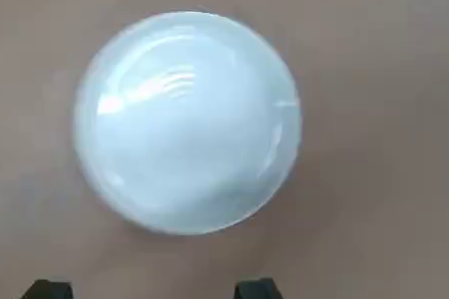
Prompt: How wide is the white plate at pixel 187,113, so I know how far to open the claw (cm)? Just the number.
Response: 19.2

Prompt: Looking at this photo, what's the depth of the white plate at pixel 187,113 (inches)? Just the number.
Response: 13.1

